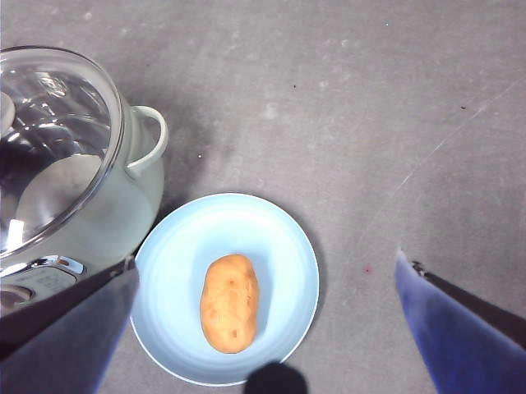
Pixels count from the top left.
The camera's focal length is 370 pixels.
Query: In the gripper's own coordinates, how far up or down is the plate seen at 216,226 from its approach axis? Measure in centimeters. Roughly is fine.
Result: 12 centimeters down
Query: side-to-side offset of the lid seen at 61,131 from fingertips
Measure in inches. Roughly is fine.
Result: 10 inches left
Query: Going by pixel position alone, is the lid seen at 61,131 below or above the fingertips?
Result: above
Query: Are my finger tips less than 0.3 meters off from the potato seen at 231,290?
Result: yes
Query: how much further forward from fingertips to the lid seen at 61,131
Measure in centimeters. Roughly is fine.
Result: 34 centimeters
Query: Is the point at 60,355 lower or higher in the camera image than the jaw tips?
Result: lower
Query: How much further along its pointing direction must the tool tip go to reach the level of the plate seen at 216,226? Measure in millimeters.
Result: 277 millimeters
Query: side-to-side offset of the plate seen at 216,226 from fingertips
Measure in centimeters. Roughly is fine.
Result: 6 centimeters left
